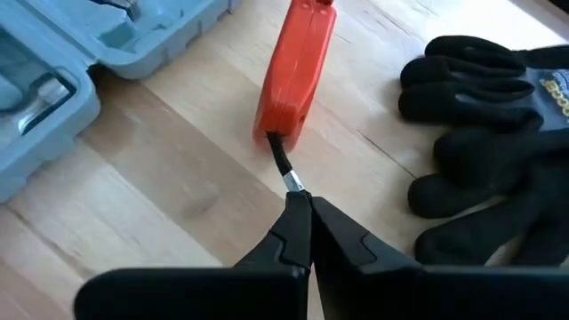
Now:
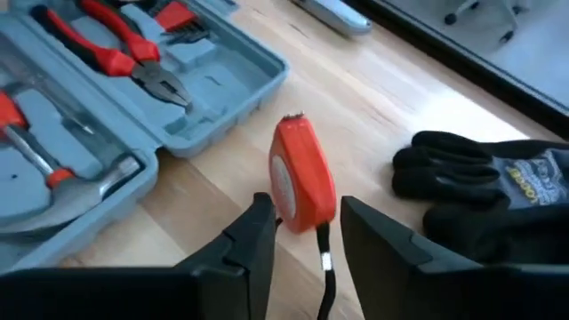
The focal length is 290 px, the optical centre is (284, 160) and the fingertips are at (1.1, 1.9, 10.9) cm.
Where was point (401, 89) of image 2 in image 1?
out of view
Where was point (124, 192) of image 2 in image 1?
[50, 124]
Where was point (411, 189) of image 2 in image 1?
[422, 111]
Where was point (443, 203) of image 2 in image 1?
[460, 126]
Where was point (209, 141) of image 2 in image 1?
[164, 56]
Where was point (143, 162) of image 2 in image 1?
[73, 84]
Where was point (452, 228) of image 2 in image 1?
[469, 158]
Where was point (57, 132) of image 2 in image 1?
out of view
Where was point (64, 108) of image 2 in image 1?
out of view
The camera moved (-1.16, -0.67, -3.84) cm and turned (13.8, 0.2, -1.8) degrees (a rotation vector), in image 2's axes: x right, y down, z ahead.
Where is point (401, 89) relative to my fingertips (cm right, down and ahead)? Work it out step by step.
In image 1: out of view, so can't triangulate
Depth ≈ 28.9 cm
Right of the camera = (x - centre x) * depth / focal length = (401 - 284) * 28.9 / 290 = 11.7 cm
Down from the camera = (y - centre y) * depth / focal length = (89 - 160) * 28.9 / 290 = -7.1 cm
From the fingertips = (right, down, depth) - fingertips = (11.7, -7.1, 28.9) - (1.1, 1.9, 10.9) = (10.6, -9.0, 18.0) cm
Between the fingers? no
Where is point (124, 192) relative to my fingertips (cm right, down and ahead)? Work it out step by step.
In image 1: (50, 124)
Lens distortion: small
With the camera's turn undone = (50, 124) rotated by (-13.8, -0.2, 1.8) degrees = (49, 187)
Parallax in x = 49 - 124 = -75 px
Pixels from centre = 49 - 284 = -235 px
Depth = (focal length * move right - pixels from centre * move ahead) / parallax = (290 * (-1.16) - (-235) * (-3.84)) / (-75) = (-336.4 - 902.4) / (-75) = -1238.8 / (-75) = 16.5 cm
Right of the camera = (x - centre x) * depth / focal length = (124 - 284) * 16.5 / 290 = -9.1 cm
Down from the camera = (y - centre y) * depth / focal length = (192 - 160) * 16.5 / 290 = 1.8 cm
From the fingertips = (right, down, depth) - fingertips = (-9.1, 1.8, 16.5) - (1.1, 1.9, 10.9) = (-10.2, -0.1, 5.6) cm
Between the fingers? no
